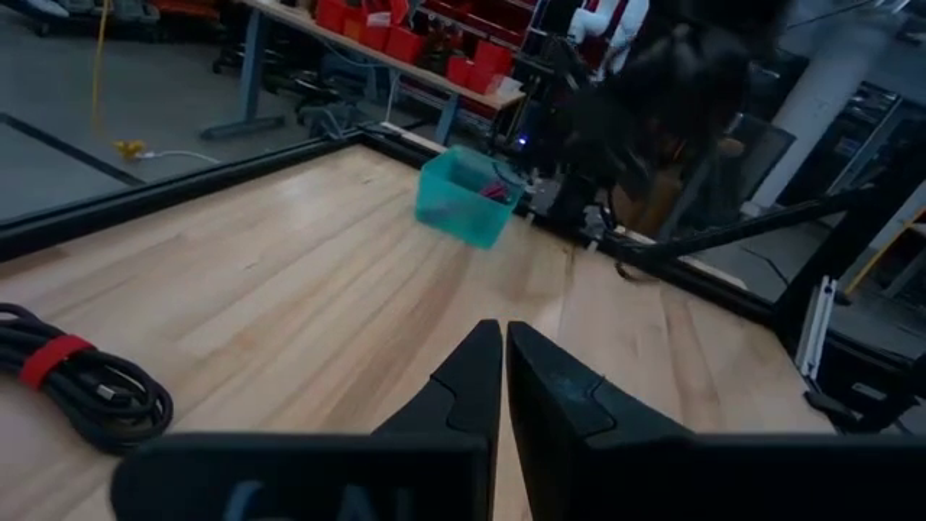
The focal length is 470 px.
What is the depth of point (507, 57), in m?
2.268
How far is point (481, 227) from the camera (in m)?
0.599
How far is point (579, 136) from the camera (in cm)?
47.8
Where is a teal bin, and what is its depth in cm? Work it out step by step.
Position in the image: (452, 212)
Endpoints: (421, 174), (510, 213)
Apparent size = √((510 - 421)² + (213 - 174)²) = 97 px
True size ≈ 12.2 cm
Distance = focal length · true size / apparent size = 470 · 12.2 / 97 = 59.1 cm
